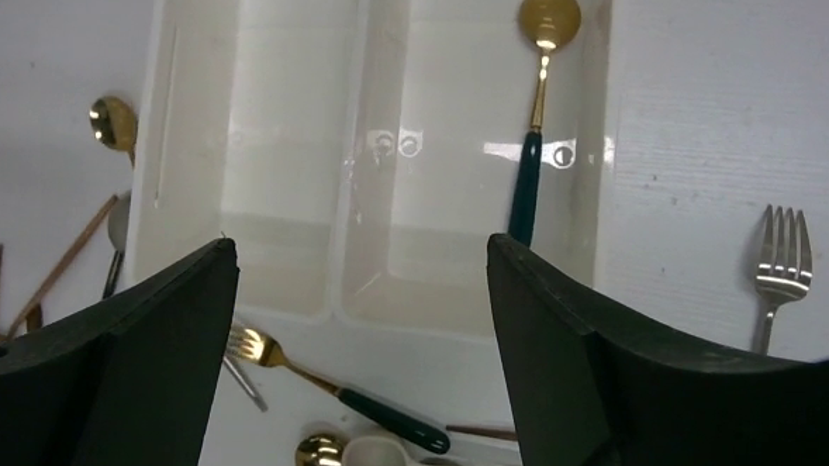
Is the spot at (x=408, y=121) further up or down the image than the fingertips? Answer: up
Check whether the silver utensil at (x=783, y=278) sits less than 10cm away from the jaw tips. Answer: no
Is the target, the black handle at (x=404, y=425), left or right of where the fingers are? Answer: right
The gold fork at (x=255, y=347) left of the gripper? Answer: yes
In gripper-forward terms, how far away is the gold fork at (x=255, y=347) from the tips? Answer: about 8.9cm
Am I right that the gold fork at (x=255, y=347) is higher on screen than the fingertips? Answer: no
